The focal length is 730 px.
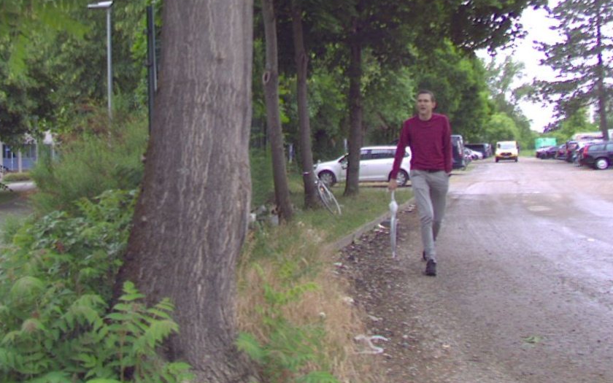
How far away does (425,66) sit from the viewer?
20832 mm

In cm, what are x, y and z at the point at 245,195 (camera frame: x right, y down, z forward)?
(-28, 2, 335)

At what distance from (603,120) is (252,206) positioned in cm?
6990

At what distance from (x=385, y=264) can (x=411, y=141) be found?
1426 millimetres

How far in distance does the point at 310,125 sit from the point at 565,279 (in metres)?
23.5

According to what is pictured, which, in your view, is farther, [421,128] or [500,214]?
[500,214]

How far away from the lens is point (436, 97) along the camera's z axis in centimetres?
864

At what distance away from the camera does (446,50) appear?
21.2 metres

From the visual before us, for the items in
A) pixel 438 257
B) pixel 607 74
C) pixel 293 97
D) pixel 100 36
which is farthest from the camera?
pixel 607 74

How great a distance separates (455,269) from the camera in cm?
866

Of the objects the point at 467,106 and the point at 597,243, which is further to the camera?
the point at 467,106

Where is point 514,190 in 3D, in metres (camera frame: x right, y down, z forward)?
(5.98, -0.07, 23.40)

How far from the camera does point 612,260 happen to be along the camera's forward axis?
9.49 m

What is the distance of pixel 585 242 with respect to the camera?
11018mm

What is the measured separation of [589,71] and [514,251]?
57.6 m

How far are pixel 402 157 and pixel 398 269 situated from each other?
127 cm

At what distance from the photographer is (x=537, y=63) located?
6960 centimetres

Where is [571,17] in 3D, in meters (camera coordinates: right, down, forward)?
(21.41, -14.16, 65.42)

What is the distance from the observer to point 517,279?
26.7 feet

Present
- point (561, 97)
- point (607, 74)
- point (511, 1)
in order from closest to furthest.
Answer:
point (511, 1)
point (607, 74)
point (561, 97)

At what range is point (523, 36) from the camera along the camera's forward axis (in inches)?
756

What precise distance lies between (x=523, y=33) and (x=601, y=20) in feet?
162

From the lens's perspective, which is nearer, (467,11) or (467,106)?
(467,11)
